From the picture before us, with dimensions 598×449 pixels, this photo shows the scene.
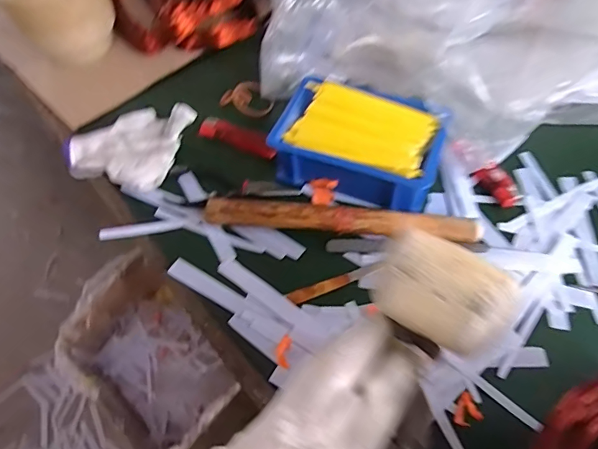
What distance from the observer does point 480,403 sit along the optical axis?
325 mm

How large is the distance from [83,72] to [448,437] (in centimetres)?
57.6

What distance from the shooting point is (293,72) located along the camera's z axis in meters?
0.509

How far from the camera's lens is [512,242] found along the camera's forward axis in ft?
1.293

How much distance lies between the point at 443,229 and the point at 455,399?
133 millimetres

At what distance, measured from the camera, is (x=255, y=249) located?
16.03 inches

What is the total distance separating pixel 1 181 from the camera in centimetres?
161.8

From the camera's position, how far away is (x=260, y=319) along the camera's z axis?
0.364 meters

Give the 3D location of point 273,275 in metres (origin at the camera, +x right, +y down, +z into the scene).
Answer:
(-0.022, 0.044, 0.393)

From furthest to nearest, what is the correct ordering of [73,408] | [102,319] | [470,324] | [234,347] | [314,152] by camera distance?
[73,408], [102,319], [314,152], [234,347], [470,324]

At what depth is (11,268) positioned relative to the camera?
1.542m

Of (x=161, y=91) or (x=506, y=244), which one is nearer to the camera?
(x=506, y=244)

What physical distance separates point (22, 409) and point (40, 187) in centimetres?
75.0

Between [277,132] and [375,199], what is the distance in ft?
0.353

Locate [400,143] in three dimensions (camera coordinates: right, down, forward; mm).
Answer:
(88, -71, 396)

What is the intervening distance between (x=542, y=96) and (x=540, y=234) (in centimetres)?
14.3

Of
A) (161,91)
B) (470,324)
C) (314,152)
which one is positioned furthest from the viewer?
(161,91)

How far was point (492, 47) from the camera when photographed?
0.440 meters

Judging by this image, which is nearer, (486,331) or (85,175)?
(486,331)

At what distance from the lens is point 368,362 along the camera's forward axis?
225 mm

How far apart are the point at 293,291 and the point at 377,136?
15.4 centimetres

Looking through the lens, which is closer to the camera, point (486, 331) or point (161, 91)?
point (486, 331)

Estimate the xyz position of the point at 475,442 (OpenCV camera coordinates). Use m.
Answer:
(0.121, 0.150, 0.313)
